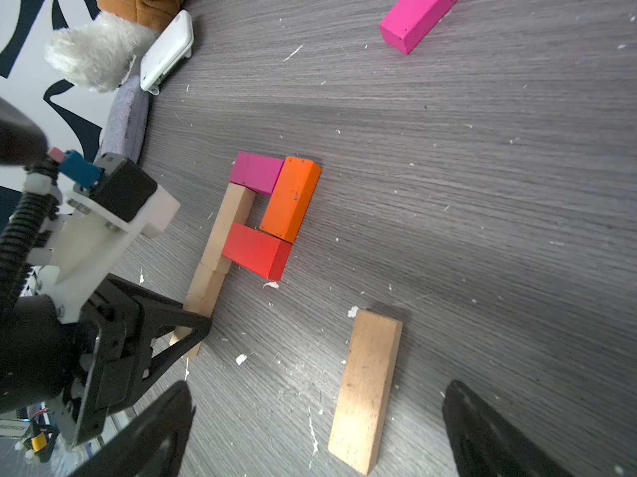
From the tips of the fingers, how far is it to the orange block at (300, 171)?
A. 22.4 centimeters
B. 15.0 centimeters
B
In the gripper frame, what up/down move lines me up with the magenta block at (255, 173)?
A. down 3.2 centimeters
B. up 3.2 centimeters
B
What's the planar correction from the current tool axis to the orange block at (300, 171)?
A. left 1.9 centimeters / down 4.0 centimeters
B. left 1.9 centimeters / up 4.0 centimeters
B
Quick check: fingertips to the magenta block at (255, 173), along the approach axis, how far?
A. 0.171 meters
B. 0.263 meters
A
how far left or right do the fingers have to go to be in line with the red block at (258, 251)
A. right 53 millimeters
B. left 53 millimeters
B
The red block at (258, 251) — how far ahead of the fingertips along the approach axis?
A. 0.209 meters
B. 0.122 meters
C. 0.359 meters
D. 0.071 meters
B
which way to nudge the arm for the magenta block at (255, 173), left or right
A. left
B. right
A
